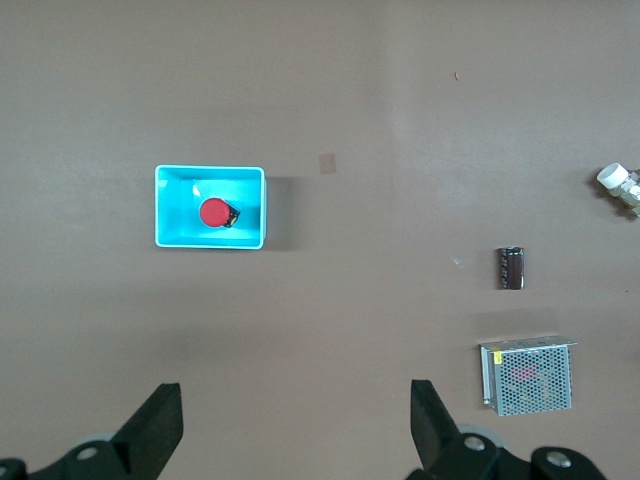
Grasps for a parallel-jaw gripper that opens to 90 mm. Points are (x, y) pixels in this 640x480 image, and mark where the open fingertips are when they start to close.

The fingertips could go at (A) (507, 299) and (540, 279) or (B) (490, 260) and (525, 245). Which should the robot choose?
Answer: B

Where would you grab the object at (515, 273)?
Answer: [[494, 267], [525, 266]]

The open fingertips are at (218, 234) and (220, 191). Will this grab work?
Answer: Yes

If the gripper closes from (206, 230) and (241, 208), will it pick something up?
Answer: Yes

